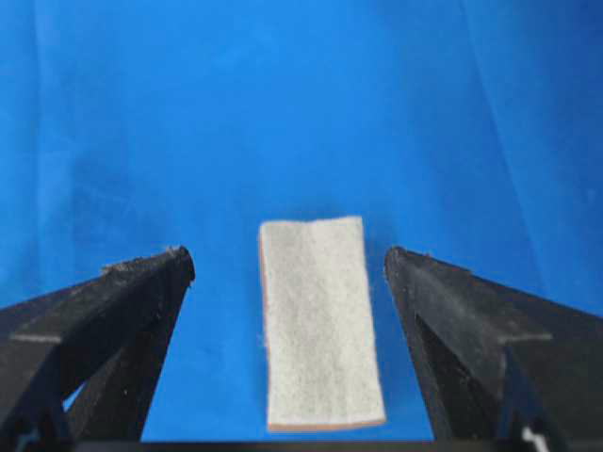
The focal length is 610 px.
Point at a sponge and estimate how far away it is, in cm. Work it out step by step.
Pixel: (323, 372)
Edges: (314, 221), (327, 429)
Size in pixels = sqrt((327 - 314)^2 + (429 - 221)^2) = 208 px
Physical size: about 10.7 cm
Depth = focal length * physical size / size in pixels = 610 * 10.7 / 208 = 31.4 cm
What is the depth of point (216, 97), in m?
0.390
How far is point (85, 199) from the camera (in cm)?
36.4
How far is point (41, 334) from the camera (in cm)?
8.8
